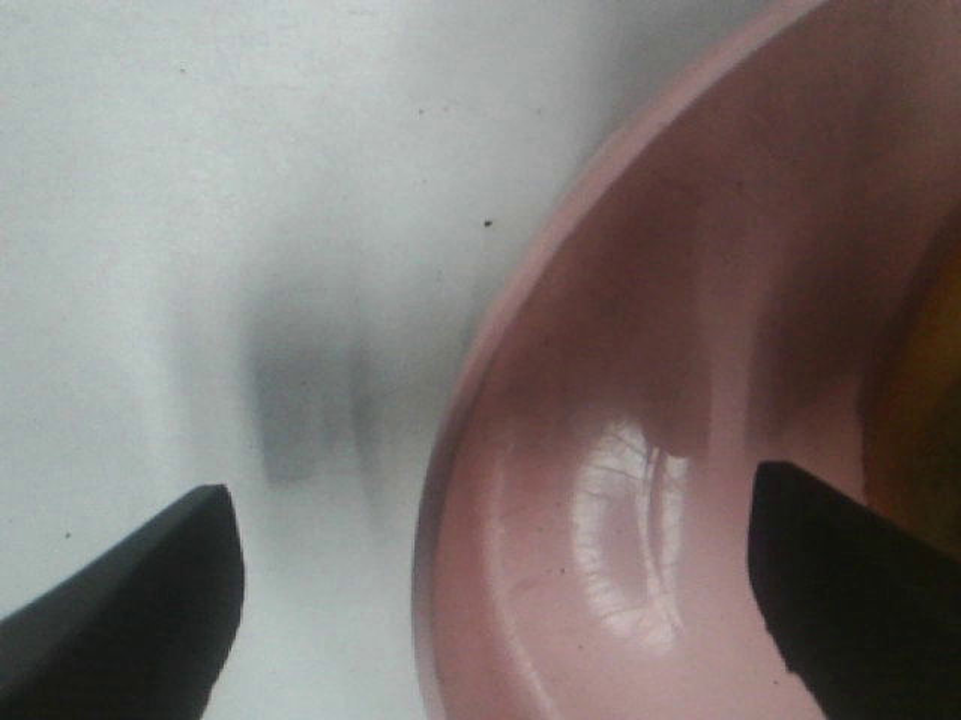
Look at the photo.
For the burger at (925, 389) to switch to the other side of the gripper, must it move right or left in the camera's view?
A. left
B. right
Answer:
A. left
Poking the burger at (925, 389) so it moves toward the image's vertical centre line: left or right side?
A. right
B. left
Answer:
A. right
